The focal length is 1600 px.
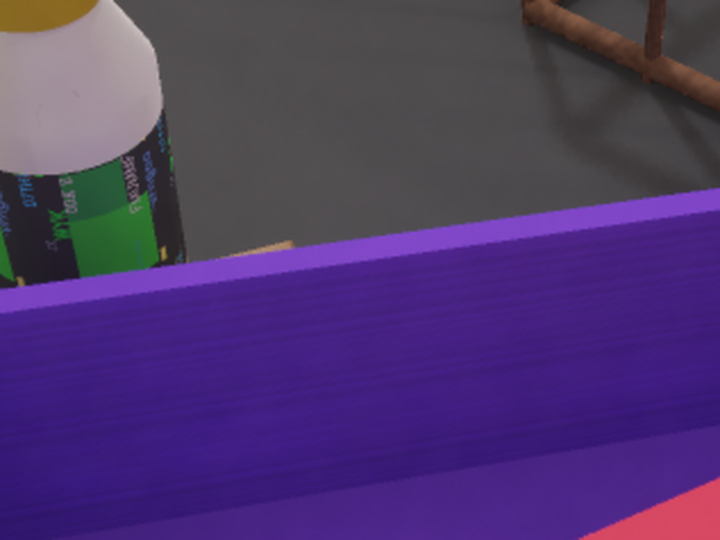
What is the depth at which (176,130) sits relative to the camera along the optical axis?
48.3cm

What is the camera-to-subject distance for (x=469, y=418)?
0.368 m

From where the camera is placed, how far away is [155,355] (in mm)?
336

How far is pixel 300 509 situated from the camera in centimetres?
37.3
